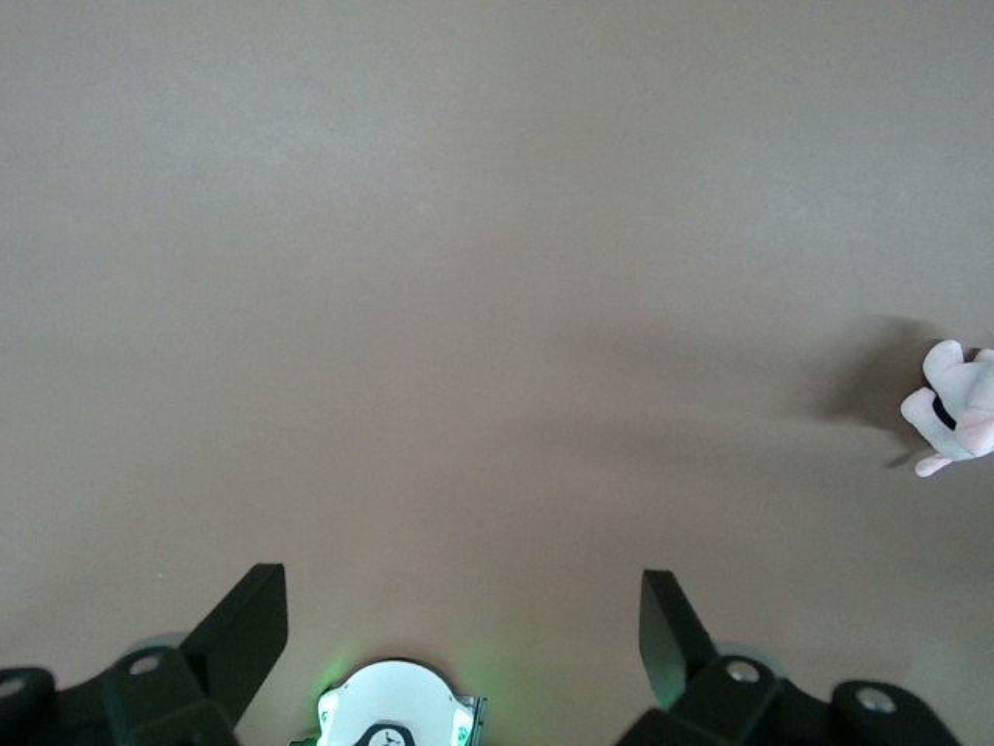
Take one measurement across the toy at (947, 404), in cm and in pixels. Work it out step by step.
True span ~ 12.1 cm
Endpoints: (947, 341), (947, 463)
Span in the image = 463 - 341 = 122 px
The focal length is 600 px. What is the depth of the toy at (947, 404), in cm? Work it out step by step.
Depth = focal length * true span / span in the image = 600 * 12.1 / 122 = 59.5 cm
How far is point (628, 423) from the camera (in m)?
0.625
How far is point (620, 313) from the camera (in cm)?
59.8
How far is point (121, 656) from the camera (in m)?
0.691
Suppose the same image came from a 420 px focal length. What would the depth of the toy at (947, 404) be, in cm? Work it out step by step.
Depth = focal length * true span / span in the image = 420 * 12.1 / 122 = 41.7 cm
